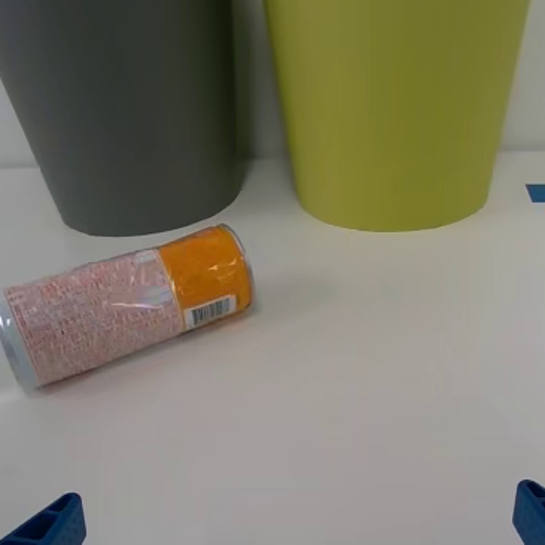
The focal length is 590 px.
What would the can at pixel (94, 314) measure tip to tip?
Physically, the can at pixel (94, 314) is about 13.1 centimeters in length.
